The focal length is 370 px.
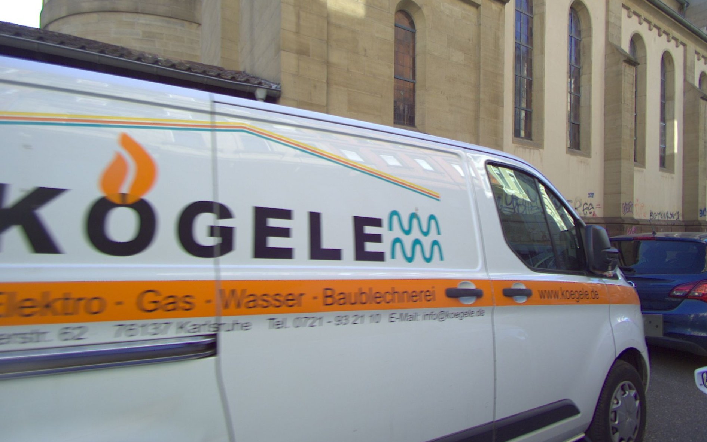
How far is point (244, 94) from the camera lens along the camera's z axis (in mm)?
1159

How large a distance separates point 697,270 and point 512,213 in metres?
3.44

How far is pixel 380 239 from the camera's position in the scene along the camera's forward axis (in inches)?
58.2

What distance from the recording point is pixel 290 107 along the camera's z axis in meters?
1.44

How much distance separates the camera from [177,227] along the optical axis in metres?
1.11

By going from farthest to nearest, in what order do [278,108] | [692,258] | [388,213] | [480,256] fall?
[692,258] > [480,256] > [388,213] > [278,108]

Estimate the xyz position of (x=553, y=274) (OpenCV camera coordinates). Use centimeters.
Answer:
(113, 29, 206)

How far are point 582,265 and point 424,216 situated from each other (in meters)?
1.44

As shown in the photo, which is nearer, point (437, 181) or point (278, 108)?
point (278, 108)

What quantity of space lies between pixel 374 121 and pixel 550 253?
132 centimetres

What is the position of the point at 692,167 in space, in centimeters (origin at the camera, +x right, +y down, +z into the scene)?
(1327, -201, 1434)

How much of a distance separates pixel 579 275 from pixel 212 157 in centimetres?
216

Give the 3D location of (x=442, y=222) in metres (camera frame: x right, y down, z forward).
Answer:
(0.38, 0.01, 1.57)

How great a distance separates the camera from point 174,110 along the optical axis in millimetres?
1193

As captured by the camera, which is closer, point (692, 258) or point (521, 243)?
point (521, 243)

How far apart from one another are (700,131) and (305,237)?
1959cm

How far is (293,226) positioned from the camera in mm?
1117

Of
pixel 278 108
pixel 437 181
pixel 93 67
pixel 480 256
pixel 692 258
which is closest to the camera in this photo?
pixel 93 67

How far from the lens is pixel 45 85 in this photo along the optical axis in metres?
1.07

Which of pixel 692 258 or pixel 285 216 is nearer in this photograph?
pixel 285 216

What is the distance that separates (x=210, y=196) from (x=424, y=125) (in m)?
0.98

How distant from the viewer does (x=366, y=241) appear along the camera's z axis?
143cm

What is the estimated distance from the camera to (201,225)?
3.77 ft
